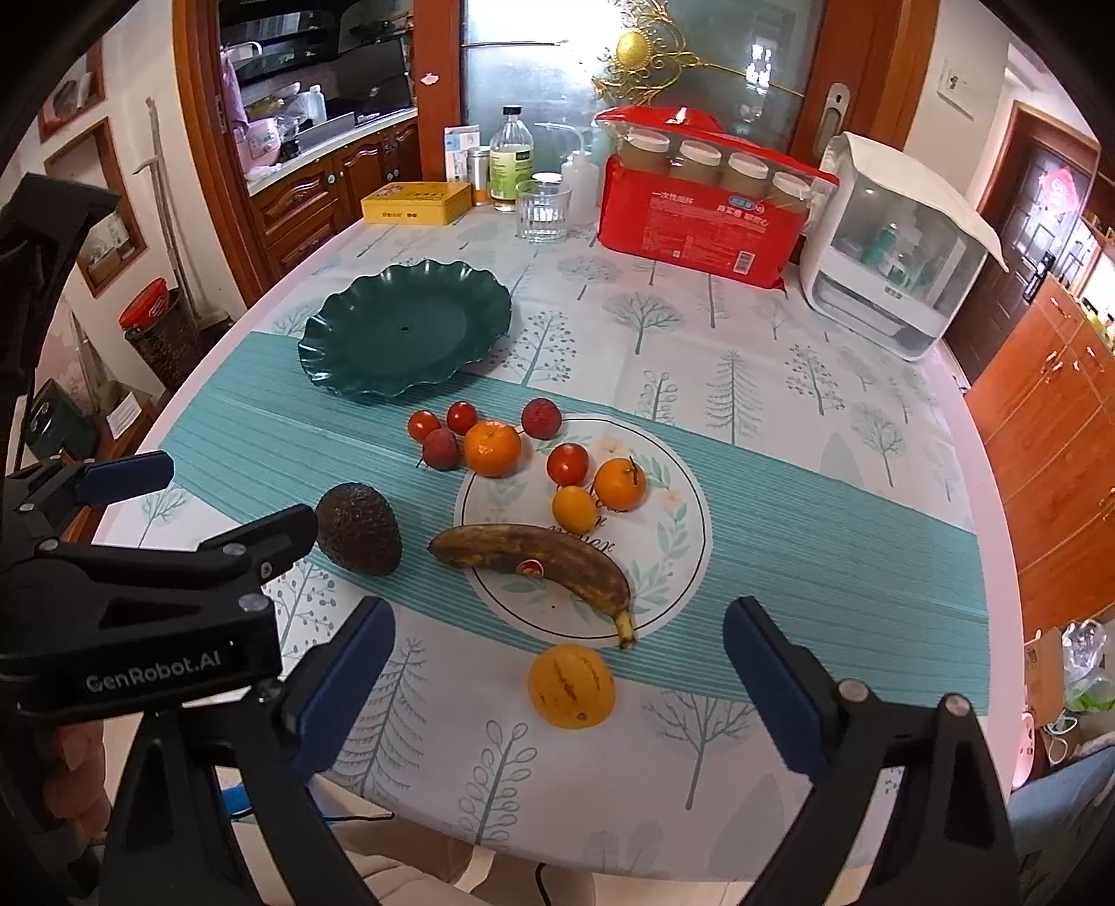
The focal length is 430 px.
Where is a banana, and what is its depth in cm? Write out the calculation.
Location: (551, 555)
Edge pixels: (459, 526), (629, 607)
Size in pixels = sqrt((629 - 459)**2 + (607 - 526)**2) = 188 px
Actual size ~ 12.9 cm
Distance = focal length * actual size / size in pixels = 430 * 12.9 / 188 = 29.5 cm
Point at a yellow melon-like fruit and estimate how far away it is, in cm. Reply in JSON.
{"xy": [571, 684], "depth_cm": 21.6}
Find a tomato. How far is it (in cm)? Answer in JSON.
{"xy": [566, 463], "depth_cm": 32.7}
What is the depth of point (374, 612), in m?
0.102
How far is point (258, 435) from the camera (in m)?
0.354
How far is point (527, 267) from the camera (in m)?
0.524
